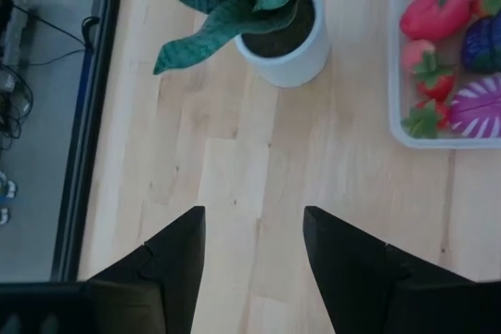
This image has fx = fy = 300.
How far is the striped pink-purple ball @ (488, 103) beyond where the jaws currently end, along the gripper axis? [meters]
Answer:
~0.165 m.
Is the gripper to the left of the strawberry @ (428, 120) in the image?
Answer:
Yep.
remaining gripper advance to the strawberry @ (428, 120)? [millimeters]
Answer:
~191 mm.
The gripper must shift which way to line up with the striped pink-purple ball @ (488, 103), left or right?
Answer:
Right.
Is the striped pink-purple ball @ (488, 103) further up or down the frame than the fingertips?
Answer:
Up.
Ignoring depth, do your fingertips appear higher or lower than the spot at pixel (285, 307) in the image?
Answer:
Higher.
